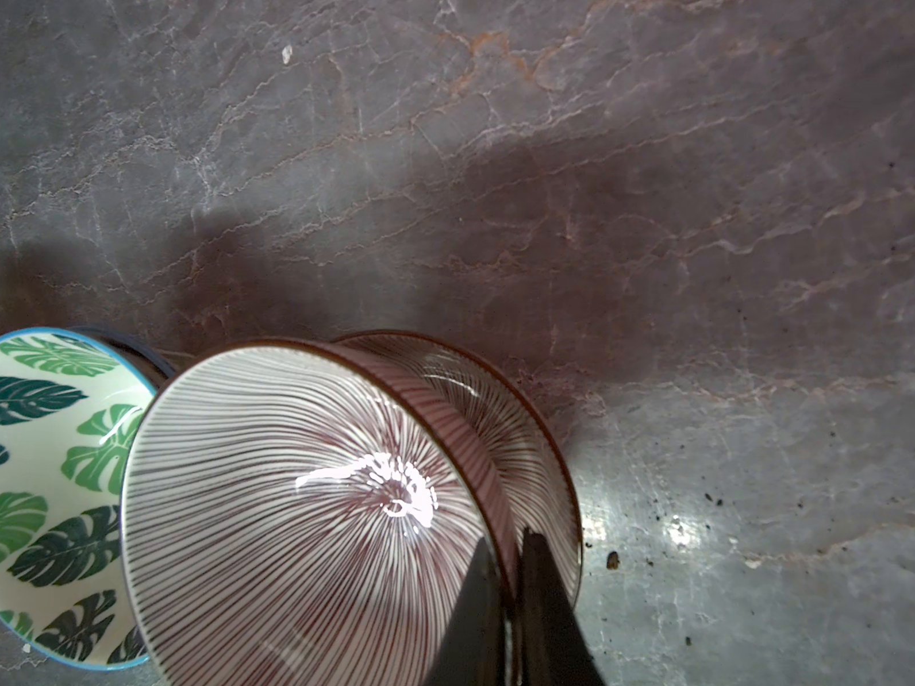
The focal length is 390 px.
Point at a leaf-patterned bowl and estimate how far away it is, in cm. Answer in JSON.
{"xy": [56, 398], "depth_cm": 16.3}
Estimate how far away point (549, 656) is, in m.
0.060
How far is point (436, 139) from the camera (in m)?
0.167
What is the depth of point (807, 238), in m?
0.138
